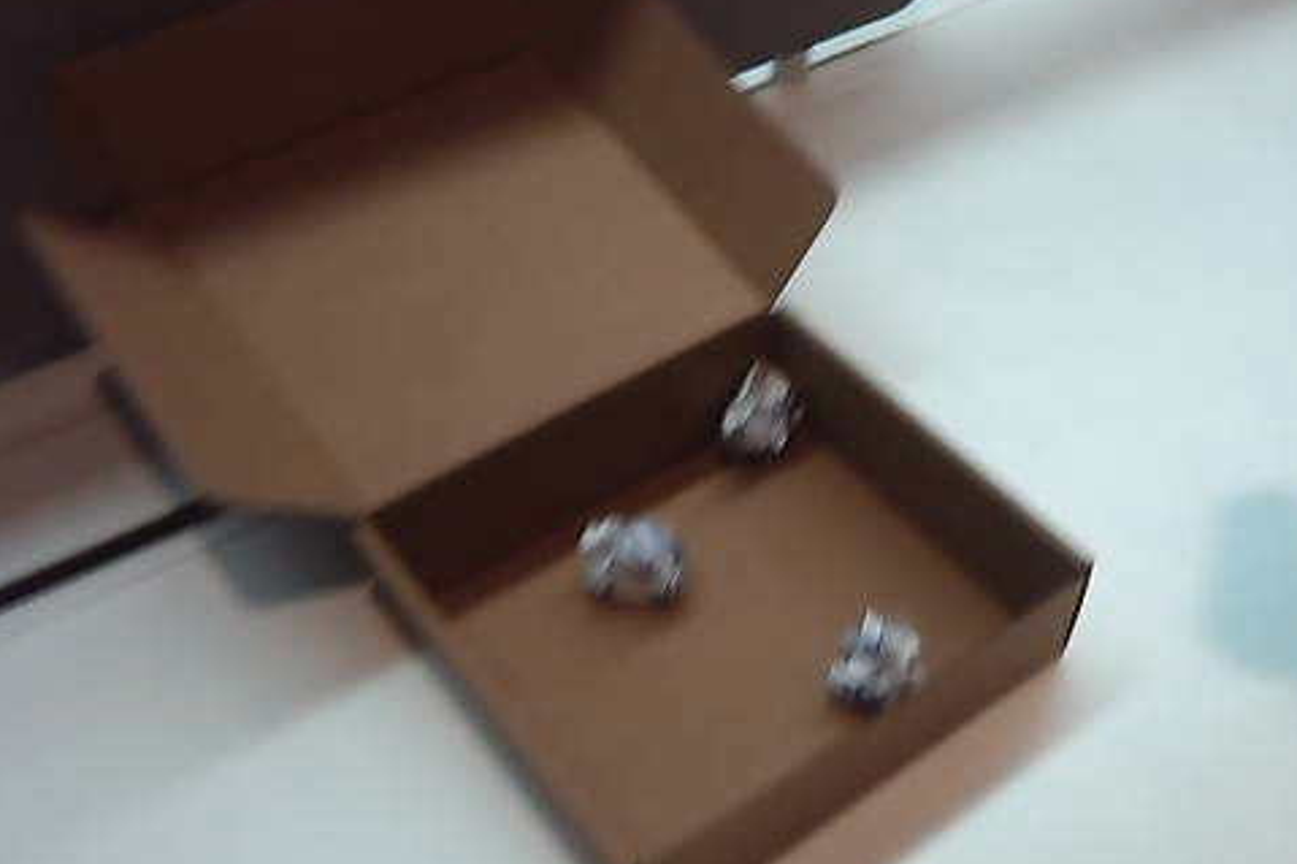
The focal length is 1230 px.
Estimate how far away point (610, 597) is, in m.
0.52
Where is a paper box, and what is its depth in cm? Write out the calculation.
Location: (448, 247)
Opposite edges: (348, 513), (819, 175)
Size in pixels = sqrt((819 - 348)^2 + (513 - 175)^2) = 580 px
Real size: about 24.4 cm
Distance = focal length * real size / size in pixels = 1230 * 24.4 / 580 = 51.7 cm
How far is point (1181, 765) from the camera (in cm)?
47.0
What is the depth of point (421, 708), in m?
0.49
